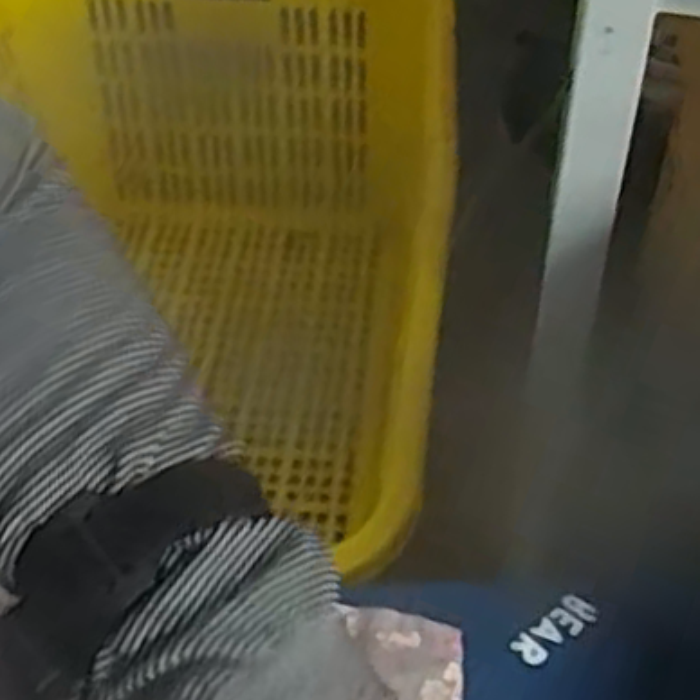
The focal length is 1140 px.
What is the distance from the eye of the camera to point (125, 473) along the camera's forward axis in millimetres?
337

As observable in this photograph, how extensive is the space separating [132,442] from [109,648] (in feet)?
0.18

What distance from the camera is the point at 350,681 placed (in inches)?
12.32

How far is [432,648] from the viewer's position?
0.51m

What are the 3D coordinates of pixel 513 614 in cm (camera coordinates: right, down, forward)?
(7.4, 11.6, 53.1)

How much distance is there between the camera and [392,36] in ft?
4.31

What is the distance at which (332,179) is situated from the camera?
1518mm

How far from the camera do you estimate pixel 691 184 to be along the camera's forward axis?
124.5cm

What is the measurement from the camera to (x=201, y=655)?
1.022ft

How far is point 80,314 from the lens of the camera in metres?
0.36

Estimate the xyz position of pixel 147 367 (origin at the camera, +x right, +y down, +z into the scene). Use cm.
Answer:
(-6.0, 0.4, 35.4)

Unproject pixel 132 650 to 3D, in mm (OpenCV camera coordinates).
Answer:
(-56, 77, 323)

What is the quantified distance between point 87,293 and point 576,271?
0.53 m

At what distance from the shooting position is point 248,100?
1477 mm
